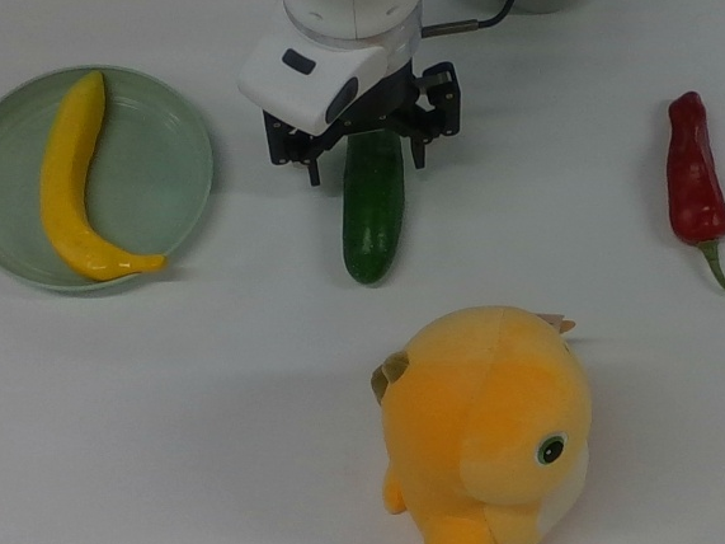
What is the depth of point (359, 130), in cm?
82.5
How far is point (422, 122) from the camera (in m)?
0.852
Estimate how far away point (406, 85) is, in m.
0.768
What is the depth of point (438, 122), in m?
0.848
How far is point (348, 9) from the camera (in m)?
0.657
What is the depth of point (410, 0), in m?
0.679
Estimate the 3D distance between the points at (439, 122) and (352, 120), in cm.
10.2
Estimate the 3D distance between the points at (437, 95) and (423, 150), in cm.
6.6
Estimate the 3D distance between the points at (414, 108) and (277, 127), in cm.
11.1
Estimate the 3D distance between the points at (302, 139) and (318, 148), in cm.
2.7
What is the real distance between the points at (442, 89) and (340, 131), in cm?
7.8
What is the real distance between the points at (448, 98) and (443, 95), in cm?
0.4
